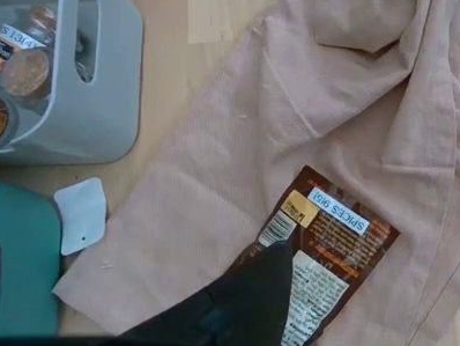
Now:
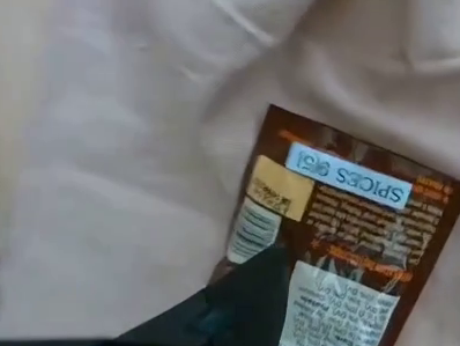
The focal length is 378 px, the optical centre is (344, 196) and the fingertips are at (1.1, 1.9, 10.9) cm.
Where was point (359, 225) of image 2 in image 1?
[337, 238]
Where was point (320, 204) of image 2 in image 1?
[320, 221]
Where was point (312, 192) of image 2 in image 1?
[317, 214]
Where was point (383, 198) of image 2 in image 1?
[353, 226]
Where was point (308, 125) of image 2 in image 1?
[323, 180]
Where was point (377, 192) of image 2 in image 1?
[350, 222]
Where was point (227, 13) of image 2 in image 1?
[300, 117]
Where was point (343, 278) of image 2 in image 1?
[321, 265]
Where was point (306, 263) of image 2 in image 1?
[303, 252]
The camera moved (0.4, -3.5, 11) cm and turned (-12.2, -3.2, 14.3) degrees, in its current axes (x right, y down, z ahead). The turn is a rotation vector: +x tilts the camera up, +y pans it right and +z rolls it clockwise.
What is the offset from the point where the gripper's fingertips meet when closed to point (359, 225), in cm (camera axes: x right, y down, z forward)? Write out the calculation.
Same point in image 1: (337, 238)
Lens distortion: small
Corrected for the turn = (337, 238) rotated by (12.2, 3.2, -14.3) degrees = (359, 156)
Shift in y = 156 − 225 = -69 px
Pixels from centre = 156 − 196 = -40 px
Depth = (focal length × move down − pixels from centre × move ahead) ÷ shift = (378 × (-3.5) − (-40) × 11) ÷ (-69) = (-1323 − (-440)) ÷ (-69) = -883 ÷ (-69) = 12.8 cm
Right of the camera = (x − centre x) × depth ÷ focal length = (359 − 344) × 12.8 ÷ 378 = 0.5 cm
Down from the camera = (y − centre y) × depth ÷ focal length = (225 − 196) × 12.8 ÷ 378 = 1.0 cm
From the fingertips = (right, down, depth) − fingertips = (0.5, 1.0, 12.8) − (1.1, 1.9, 10.9) = (-0.6, -0.9, 1.9) cm
Would closing now pinch that exact spot? no
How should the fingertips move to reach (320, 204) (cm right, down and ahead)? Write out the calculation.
Same point in image 1: (320, 221)
Lens distortion: small
Corrected for the turn = (320, 221) rotated by (12.2, 3.2, -14.3) degrees = (338, 143)
Shift in y = 143 − 204 = -61 px
Pixels from centre = 143 − 196 = -53 px
Depth = (focal length × move down − pixels from centre × move ahead) ÷ shift = (378 × (-3.5) − (-53) × 11) ÷ (-61) = (-1323 − (-583)) ÷ (-61) = -740 ÷ (-61) = 12.1 cm
Right of the camera = (x − centre x) × depth ÷ focal length = (320 − 344) × 12.1 ÷ 378 = -0.8 cm
Down from the camera = (y − centre y) × depth ÷ focal length = (204 − 196) × 12.1 ÷ 378 = 0.3 cm
From the fingertips = (right, down, depth) − fingertips = (-0.8, 0.3, 12.1) − (1.1, 1.9, 10.9) = (-1.9, -1.6, 1.2) cm
Would closing now pinch that exact spot? no
